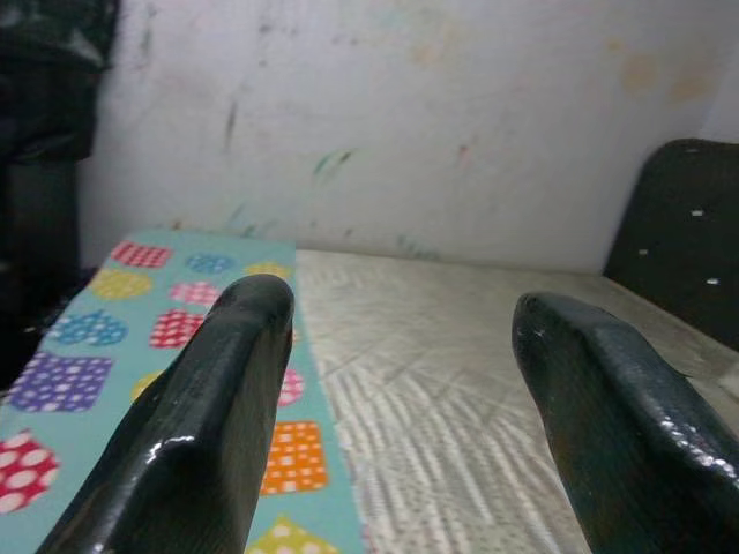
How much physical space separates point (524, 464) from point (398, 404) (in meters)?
0.21

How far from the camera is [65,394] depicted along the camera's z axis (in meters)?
0.67

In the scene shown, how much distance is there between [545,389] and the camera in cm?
9.0

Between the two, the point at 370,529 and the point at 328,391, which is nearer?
the point at 370,529

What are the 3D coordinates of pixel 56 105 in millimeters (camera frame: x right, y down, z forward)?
(-592, -316, 881)

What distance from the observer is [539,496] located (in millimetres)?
652

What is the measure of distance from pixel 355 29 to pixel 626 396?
54.31 inches

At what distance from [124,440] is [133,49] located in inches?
53.53

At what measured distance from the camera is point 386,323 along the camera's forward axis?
106.8cm

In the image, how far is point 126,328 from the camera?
84.1 cm

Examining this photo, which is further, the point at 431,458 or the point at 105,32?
the point at 105,32

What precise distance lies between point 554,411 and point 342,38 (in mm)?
1357

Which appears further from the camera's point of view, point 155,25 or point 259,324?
point 155,25

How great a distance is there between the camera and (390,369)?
0.89 m

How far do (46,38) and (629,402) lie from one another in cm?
139.3

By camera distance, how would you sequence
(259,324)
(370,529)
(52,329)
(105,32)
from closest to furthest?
(259,324)
(370,529)
(52,329)
(105,32)

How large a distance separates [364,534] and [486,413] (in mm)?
345

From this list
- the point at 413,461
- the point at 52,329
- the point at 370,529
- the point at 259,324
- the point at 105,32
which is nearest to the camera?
the point at 259,324

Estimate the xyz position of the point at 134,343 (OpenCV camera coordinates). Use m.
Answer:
(-0.410, 0.116, 0.807)

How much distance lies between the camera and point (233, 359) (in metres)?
0.07

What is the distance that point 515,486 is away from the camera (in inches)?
26.12

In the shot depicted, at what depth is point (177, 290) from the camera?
3.287 feet

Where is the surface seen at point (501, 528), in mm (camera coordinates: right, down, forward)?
(158, 314, 589)
